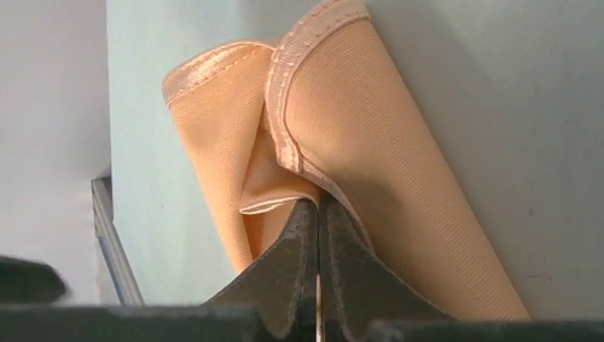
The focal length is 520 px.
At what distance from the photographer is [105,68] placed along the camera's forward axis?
49.3cm

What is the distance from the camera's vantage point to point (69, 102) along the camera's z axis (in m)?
0.501

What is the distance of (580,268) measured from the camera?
91 millimetres

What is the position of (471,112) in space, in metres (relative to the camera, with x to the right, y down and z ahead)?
(0.035, -0.012, 0.105)

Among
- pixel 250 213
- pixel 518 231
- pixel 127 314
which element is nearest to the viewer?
pixel 127 314

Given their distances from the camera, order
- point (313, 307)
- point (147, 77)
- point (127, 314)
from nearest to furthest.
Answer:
point (127, 314) < point (313, 307) < point (147, 77)

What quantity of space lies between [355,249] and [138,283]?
40.6cm

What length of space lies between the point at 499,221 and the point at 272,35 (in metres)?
0.101

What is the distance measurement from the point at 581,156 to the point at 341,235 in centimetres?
5.0

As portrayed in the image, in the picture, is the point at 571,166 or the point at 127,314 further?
the point at 571,166

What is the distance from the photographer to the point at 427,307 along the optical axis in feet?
0.253

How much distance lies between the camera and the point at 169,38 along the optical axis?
0.870ft

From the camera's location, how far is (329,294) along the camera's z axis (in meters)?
0.083

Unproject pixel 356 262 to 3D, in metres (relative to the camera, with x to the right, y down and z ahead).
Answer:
(0.010, 0.017, 0.096)

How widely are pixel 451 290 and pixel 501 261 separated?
0.014 meters

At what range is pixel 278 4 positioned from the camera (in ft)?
0.539

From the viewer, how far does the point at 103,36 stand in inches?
18.52

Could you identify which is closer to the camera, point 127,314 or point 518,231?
point 127,314

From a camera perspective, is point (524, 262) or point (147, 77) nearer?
point (524, 262)

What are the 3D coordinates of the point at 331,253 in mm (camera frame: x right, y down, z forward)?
(6, 16, 102)

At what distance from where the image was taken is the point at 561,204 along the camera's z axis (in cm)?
9.2
